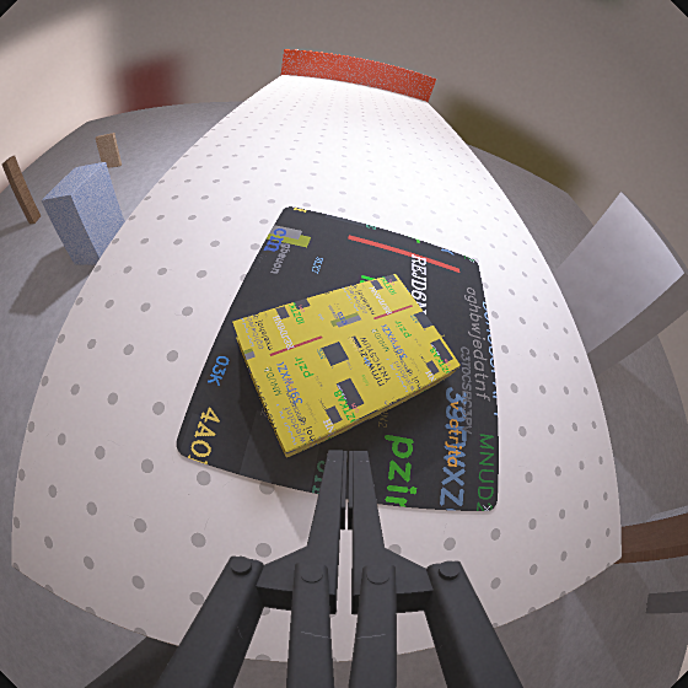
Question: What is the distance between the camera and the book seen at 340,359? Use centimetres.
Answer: 27.3 centimetres

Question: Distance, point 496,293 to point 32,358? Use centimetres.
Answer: 200.2 centimetres

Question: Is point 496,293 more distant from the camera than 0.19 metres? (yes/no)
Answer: yes

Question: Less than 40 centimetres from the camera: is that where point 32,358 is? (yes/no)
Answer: no

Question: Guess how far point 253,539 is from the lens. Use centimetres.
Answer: 20.5 centimetres

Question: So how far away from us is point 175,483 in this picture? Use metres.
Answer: 0.214 metres

